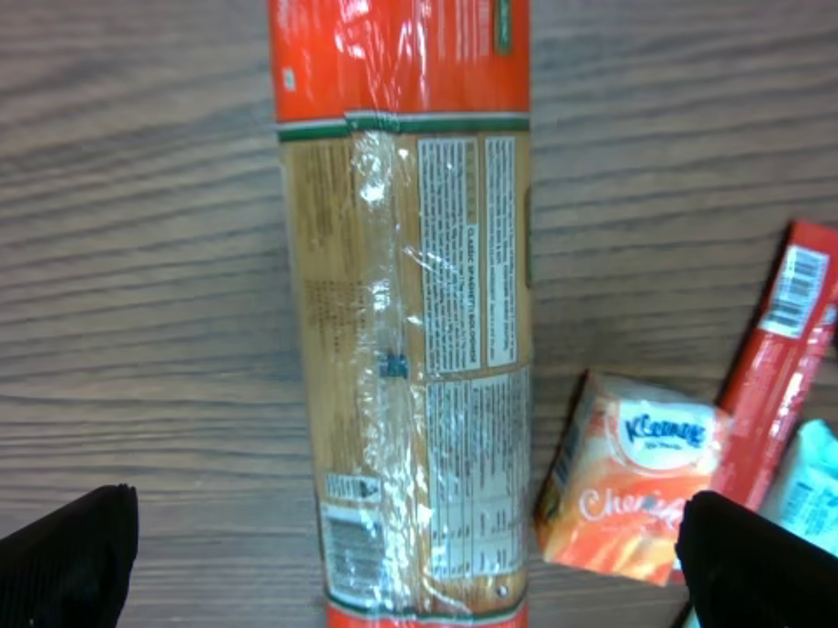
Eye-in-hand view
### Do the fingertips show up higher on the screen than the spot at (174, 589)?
Yes.

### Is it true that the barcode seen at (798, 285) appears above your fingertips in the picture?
Yes.

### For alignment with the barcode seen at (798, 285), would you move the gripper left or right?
Right.

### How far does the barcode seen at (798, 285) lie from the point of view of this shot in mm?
About 207mm.

